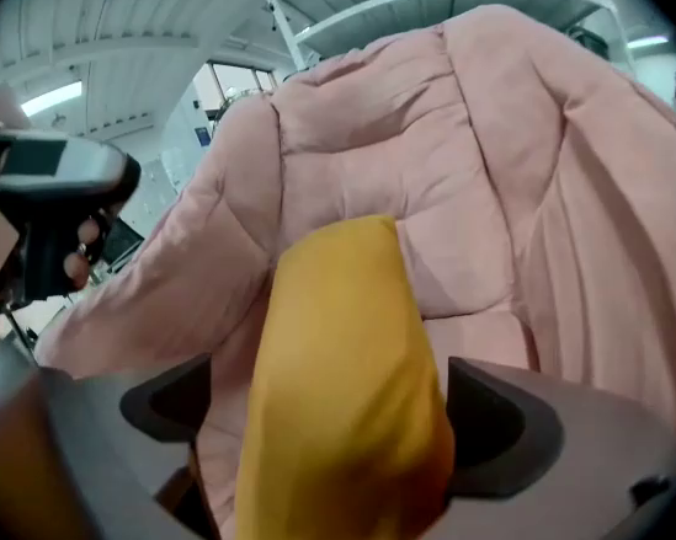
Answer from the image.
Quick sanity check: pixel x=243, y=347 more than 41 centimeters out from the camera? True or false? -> false
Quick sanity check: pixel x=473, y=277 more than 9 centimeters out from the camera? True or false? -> true
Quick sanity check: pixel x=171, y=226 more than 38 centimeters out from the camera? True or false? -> false
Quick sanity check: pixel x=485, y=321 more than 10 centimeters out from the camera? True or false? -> true
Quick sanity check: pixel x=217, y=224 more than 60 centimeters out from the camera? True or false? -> false
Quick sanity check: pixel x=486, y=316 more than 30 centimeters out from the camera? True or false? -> false
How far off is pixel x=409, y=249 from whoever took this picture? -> 24.3 centimeters
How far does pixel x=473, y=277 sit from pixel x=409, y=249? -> 8.7 centimeters
